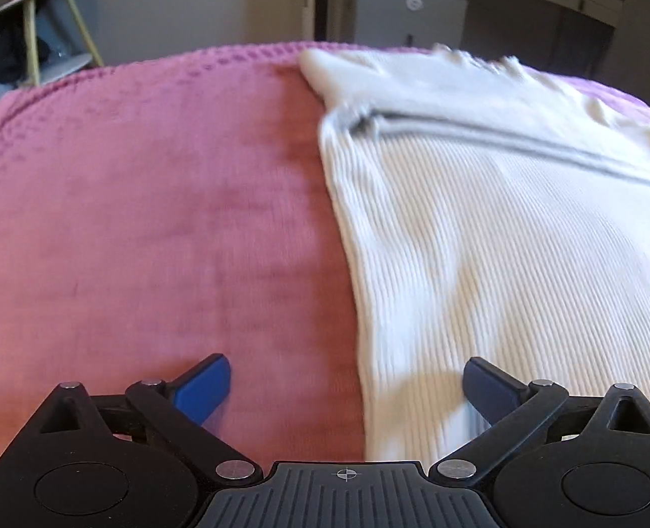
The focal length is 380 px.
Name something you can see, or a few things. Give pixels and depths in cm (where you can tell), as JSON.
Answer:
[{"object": "pink bedspread", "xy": [142, 218], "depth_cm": 20.3}, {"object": "small round side table", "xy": [43, 3]}, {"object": "grey cabinet", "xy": [409, 13], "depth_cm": 106.2}, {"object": "white ribbed garment", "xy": [519, 249], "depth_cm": 19.4}]

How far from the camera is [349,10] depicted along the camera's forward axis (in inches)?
43.52

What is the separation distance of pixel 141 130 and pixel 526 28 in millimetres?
1822

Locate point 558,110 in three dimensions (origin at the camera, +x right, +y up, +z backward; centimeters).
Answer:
(26.1, 17.7, -34.2)

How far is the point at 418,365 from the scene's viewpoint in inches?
5.89

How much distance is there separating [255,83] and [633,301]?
34.4cm

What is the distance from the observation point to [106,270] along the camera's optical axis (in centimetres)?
17.8

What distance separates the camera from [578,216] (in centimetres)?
21.9

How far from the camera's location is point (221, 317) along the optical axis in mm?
162

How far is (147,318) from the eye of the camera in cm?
16.0

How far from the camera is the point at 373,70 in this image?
1.132ft

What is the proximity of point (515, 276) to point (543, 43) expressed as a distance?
1885mm

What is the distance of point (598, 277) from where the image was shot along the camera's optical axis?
18.5 centimetres

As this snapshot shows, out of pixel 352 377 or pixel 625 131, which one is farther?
pixel 625 131

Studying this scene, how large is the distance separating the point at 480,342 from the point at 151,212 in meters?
0.192

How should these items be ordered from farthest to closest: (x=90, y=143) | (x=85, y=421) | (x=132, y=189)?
(x=90, y=143) > (x=132, y=189) > (x=85, y=421)

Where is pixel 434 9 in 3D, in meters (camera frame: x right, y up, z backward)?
(0.364, 0.883, -1.047)

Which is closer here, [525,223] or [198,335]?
[198,335]
